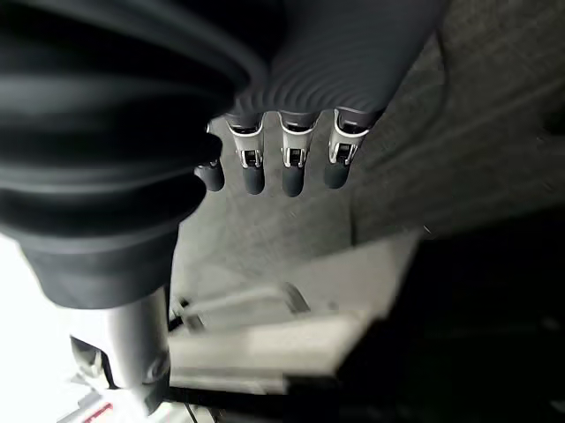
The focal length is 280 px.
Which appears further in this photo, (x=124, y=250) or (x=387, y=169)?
(x=387, y=169)

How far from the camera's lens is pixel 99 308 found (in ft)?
0.22

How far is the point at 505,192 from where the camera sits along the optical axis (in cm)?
51.8

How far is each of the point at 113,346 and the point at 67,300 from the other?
0.02 metres

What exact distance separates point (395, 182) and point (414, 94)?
0.18 meters

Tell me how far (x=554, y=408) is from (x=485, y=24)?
0.63 m

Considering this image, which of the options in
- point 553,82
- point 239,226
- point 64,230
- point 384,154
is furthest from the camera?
point 239,226

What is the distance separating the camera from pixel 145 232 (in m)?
0.06

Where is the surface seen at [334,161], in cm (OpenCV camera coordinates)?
(3.8, -3.8, 16.1)

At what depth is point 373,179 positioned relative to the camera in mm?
662

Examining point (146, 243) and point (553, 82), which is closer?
point (146, 243)

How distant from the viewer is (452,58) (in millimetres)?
522

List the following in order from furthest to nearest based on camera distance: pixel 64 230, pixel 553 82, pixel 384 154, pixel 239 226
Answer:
pixel 239 226, pixel 384 154, pixel 553 82, pixel 64 230

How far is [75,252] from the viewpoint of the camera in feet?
0.18

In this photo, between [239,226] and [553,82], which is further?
[239,226]

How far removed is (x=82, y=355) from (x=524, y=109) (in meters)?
0.68

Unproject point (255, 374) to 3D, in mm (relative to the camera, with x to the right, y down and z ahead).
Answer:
(-8, 93, 174)

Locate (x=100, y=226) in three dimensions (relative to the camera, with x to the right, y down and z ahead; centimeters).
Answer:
(-3.1, 0.0, 5.2)

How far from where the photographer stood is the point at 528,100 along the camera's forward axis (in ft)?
1.54

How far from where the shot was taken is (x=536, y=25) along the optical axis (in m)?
0.44

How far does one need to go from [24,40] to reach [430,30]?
0.253ft

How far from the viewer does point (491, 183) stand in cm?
52.9
